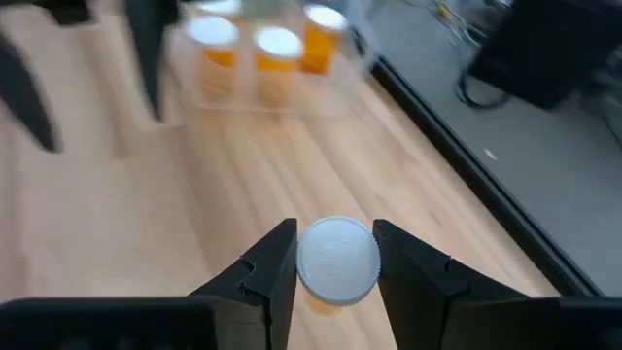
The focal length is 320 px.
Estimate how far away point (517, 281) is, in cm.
28.5
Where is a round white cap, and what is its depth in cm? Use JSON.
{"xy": [277, 42], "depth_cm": 30.6}
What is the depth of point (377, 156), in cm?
34.3
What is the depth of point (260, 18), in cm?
41.8
